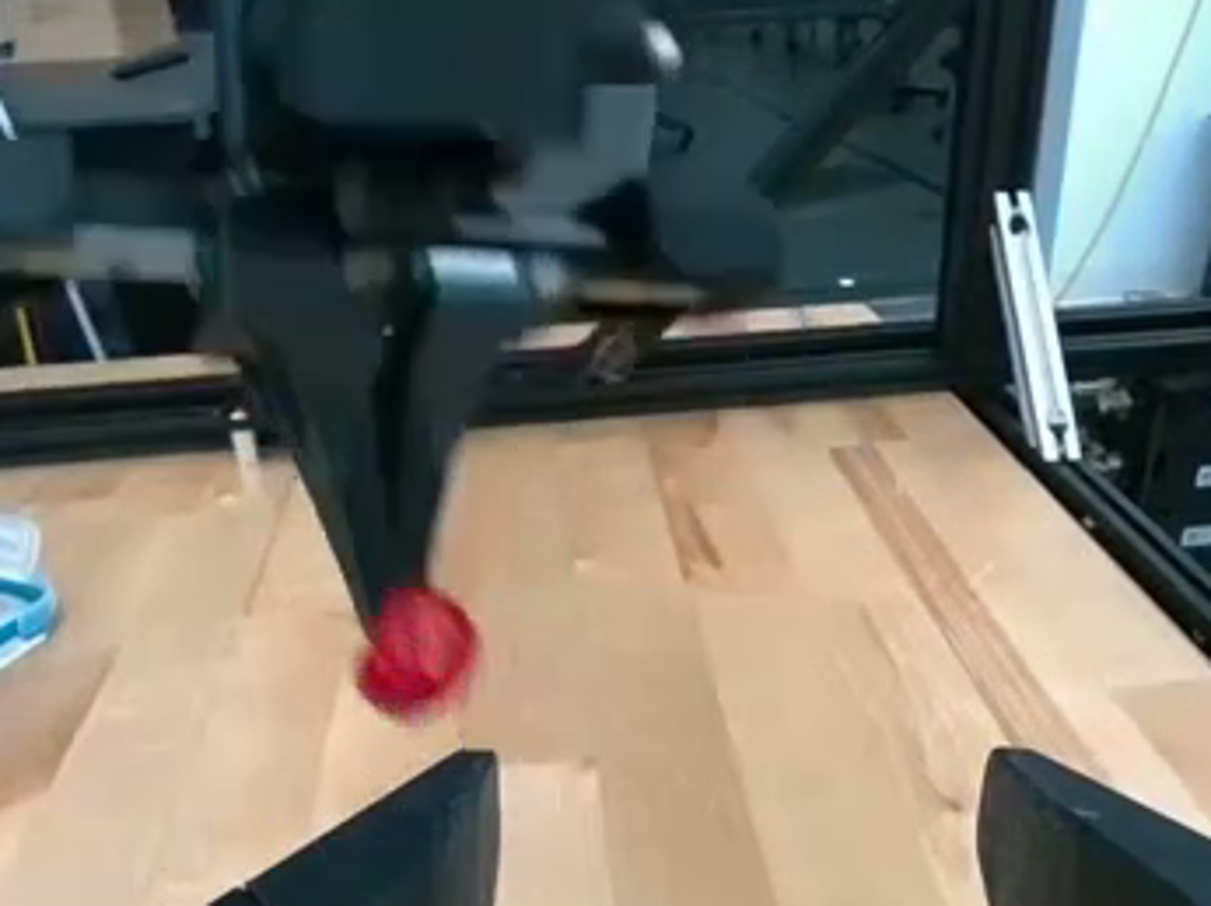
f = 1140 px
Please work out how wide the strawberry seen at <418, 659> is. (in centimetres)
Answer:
2 cm
